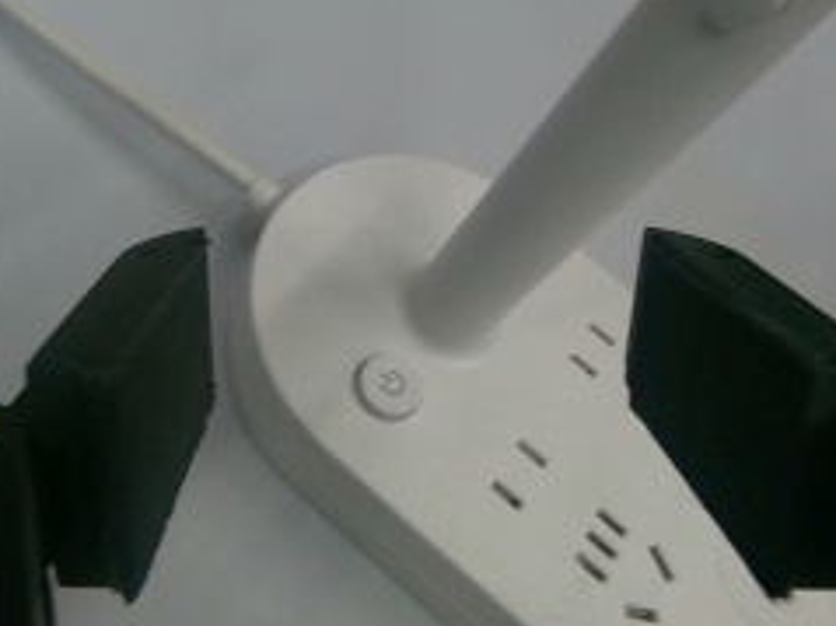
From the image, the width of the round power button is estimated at 16 millimeters.
